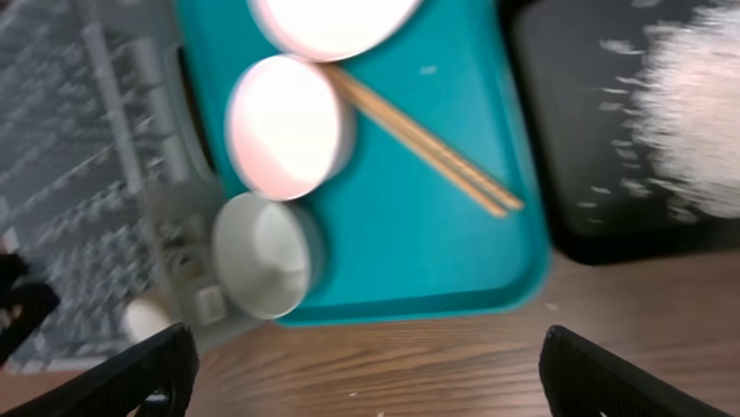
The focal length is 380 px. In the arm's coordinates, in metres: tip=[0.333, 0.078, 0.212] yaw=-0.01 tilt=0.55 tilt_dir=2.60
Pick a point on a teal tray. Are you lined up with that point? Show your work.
Teal tray: at (430, 260)
Going straight down, the gripper lands at: (501, 214)
Offset right in the picture ≈ -0.057 m
Offset up in the picture ≈ -0.045 m
Picture right, in the arm's axes = (cos(yaw), sin(yaw)) = (cos(-0.01), sin(-0.01)) = (1.000, -0.010)
Picture up, in the arm's axes = (-sin(yaw), cos(yaw)) = (0.010, 1.000)
Move = offset right · picture right + offset up · picture up = -0.057 · (1.000, -0.010) + (-0.045) · (0.010, 1.000) = (-0.057, -0.044) m
Goal = tip + move = (0.333, 0.078) + (-0.057, -0.044) = (0.276, 0.034) m
Length of the move = √((-0.057)² + (-0.044)²) = 0.072 m
Lined up (within 0.02 m)? 0.072 ≥ 0.02, so no
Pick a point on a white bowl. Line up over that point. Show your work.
White bowl: at (268, 248)
Going straight down, the gripper lands at: (501, 214)
Offset right in the picture ≈ -0.237 m
Offset up in the picture ≈ -0.059 m
Picture right, in the arm's axes = (cos(yaw), sin(yaw)) = (cos(-0.01), sin(-0.01)) = (1.000, -0.010)
Picture up, in the arm's axes = (-sin(yaw), cos(yaw)) = (0.010, 1.000)
Move = offset right · picture right + offset up · picture up = -0.237 · (1.000, -0.010) + (-0.059) · (0.010, 1.000) = (-0.238, -0.057) m
Goal = tip + move = (0.333, 0.078) + (-0.238, -0.057) = (0.095, 0.021) m
Length of the move = √((-0.238)² + (-0.057)²) = 0.245 m
Lined up already (within 0.02 m)? 0.245 ≥ 0.02, so no
